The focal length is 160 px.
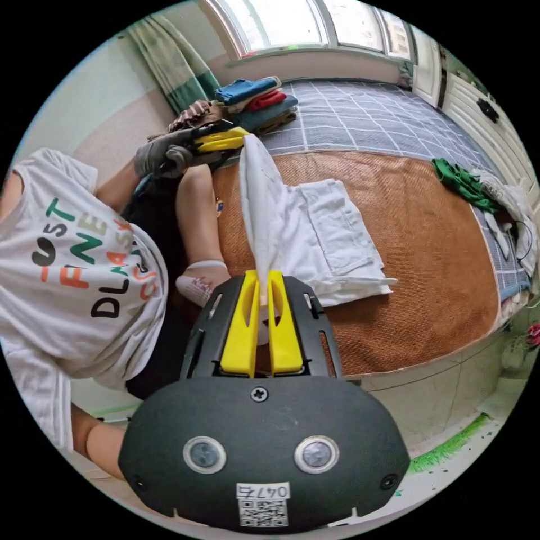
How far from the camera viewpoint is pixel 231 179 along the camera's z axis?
0.599 m

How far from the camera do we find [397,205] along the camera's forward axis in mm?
409

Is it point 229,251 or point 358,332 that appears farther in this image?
point 229,251

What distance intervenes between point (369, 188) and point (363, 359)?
21.47 inches

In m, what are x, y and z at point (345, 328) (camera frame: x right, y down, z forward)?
(0.186, 0.137, 0.358)

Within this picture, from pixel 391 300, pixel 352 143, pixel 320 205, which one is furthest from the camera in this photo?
pixel 352 143

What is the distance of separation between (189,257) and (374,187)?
686 millimetres

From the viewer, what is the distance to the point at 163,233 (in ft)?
1.420

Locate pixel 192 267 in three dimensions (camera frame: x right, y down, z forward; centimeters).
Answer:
(-23.6, -1.9, 43.7)

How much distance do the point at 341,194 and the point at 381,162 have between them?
0.332 m

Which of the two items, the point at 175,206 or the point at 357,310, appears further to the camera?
the point at 175,206

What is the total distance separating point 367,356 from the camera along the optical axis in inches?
12.80

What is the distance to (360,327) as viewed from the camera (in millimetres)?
350

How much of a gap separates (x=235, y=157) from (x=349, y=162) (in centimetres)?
52.8

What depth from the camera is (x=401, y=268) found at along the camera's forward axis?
14.21 inches

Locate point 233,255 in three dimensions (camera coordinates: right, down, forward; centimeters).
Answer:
(-12.0, -5.9, 48.9)

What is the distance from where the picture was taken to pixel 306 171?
527 millimetres

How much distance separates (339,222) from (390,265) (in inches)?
7.62

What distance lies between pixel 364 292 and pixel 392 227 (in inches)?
9.79

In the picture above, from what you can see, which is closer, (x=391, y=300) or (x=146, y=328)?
(x=146, y=328)

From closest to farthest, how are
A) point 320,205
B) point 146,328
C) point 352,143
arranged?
point 146,328
point 320,205
point 352,143

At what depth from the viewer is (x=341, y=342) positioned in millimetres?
350

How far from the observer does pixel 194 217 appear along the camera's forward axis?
0.472 m
